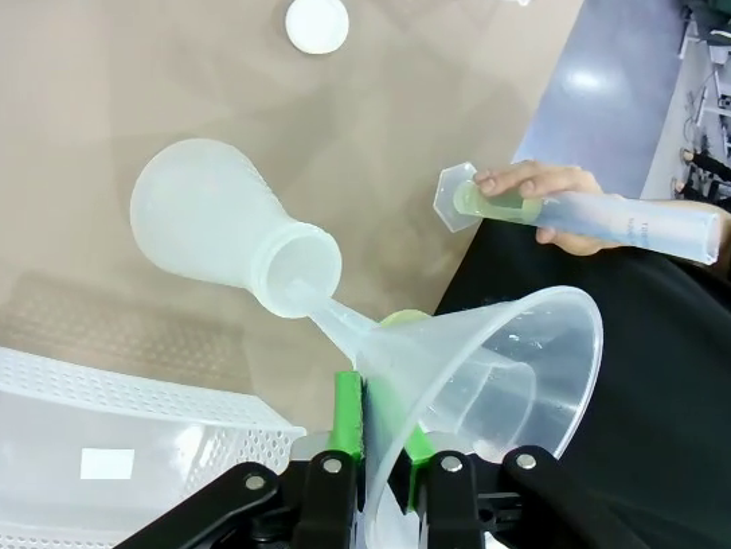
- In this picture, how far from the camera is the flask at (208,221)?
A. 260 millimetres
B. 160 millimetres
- A. 260 millimetres
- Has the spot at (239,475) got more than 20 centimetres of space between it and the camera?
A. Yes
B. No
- B. No
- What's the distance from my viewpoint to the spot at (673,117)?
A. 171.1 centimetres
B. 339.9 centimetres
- B. 339.9 centimetres
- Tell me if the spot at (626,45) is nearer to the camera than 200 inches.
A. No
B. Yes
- B. Yes
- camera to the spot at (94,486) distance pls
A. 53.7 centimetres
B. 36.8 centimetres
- B. 36.8 centimetres
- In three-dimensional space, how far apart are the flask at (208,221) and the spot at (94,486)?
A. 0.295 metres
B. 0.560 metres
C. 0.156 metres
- A. 0.295 metres
